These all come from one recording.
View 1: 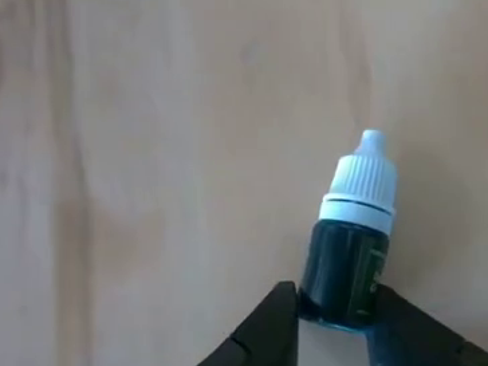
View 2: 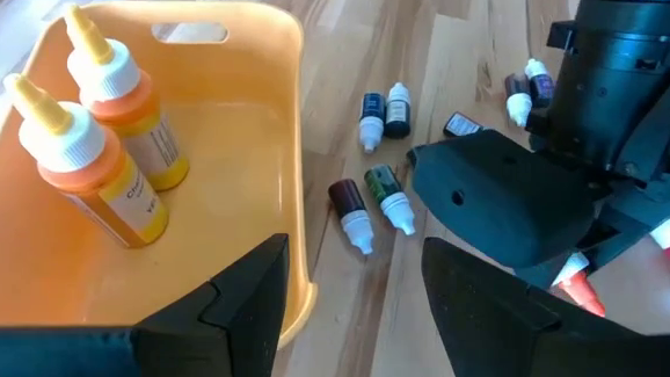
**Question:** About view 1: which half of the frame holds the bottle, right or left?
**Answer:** right

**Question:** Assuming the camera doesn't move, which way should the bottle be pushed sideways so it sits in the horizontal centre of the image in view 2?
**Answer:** right

